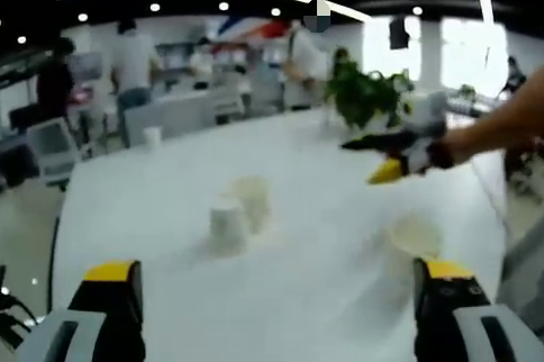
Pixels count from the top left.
1. From where the camera stands, is the cup @ column 228, row 224 or the plant @ column 363, row 97 closer? Answer in a sentence.
The nearer one is the cup.
2. For the cup @ column 228, row 224, is its width over 10 cm?
no
